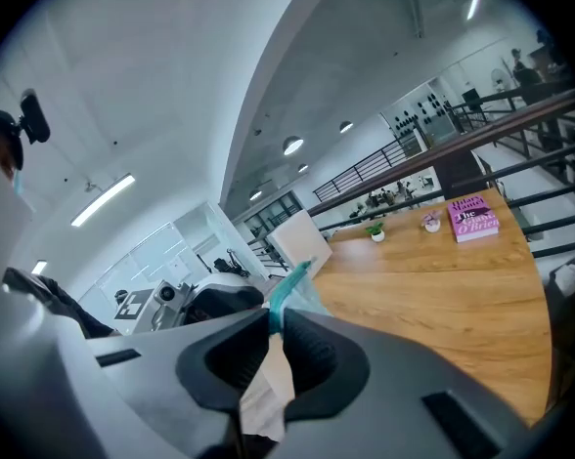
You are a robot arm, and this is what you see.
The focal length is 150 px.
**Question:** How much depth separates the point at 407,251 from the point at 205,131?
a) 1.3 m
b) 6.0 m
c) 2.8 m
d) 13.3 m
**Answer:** a

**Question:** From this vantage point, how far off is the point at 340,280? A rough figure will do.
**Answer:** 0.6 m

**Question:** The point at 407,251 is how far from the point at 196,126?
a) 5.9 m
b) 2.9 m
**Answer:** b

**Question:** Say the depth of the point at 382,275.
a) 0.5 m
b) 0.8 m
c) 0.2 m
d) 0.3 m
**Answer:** a

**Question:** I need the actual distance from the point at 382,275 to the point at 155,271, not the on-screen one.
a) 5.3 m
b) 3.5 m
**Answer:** b

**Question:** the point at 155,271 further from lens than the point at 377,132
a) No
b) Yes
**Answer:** a

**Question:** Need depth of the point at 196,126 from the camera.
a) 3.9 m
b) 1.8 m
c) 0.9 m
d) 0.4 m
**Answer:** b

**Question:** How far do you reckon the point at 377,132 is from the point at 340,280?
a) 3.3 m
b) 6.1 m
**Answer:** b

